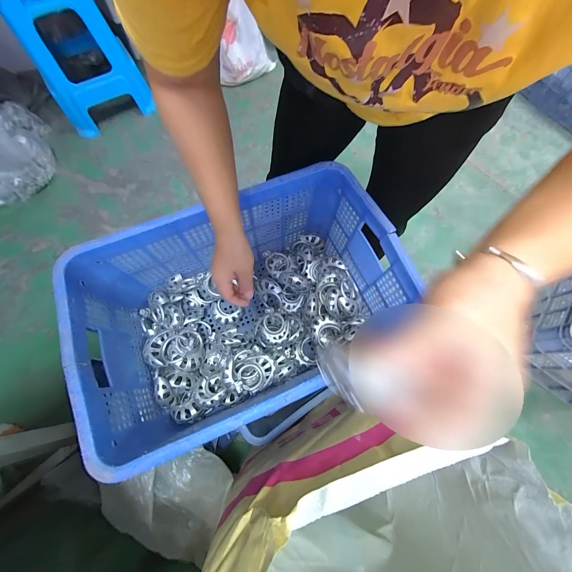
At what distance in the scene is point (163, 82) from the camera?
0.889 feet

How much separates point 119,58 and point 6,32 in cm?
54.2

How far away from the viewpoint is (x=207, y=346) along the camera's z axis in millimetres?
609

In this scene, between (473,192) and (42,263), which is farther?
(473,192)

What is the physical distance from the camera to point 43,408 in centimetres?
83.5

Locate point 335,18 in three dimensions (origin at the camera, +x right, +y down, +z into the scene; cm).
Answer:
(3.1, -16.8, 15.8)

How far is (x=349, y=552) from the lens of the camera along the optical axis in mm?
456

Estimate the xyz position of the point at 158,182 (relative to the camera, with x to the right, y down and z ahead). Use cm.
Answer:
(-53.8, -43.7, 106.6)

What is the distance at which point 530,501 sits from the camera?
256mm

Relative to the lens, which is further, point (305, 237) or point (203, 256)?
point (305, 237)

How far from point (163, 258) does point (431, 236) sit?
1033 mm

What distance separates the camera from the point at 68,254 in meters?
0.399

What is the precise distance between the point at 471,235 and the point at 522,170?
0.528 meters

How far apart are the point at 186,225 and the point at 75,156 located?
1012mm

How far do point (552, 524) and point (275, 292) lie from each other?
0.505m

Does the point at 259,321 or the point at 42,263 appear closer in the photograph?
the point at 259,321

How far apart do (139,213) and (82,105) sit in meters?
0.466

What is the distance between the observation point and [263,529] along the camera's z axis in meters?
0.232

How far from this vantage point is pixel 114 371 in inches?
16.88

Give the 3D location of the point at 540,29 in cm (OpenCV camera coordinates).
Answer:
(13.5, -13.6, 13.4)

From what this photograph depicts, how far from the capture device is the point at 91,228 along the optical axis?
0.964 m

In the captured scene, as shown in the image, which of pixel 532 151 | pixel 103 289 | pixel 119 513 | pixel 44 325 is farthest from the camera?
pixel 532 151

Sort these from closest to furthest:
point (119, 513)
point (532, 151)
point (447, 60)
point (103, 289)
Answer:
point (447, 60) < point (103, 289) < point (119, 513) < point (532, 151)
